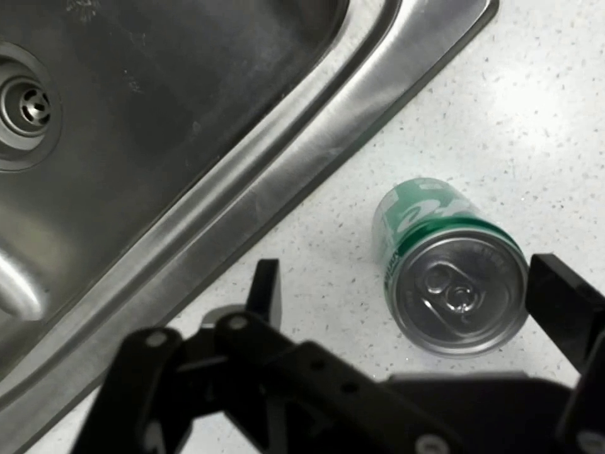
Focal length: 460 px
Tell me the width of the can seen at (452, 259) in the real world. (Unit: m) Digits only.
0.057
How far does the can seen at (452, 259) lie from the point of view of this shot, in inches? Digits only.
7.7
